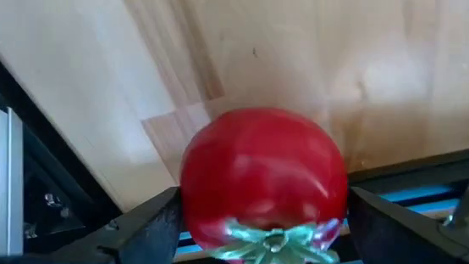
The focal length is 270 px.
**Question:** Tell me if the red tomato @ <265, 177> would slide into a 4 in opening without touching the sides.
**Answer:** yes

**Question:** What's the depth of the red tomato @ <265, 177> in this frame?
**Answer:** 0.087 m

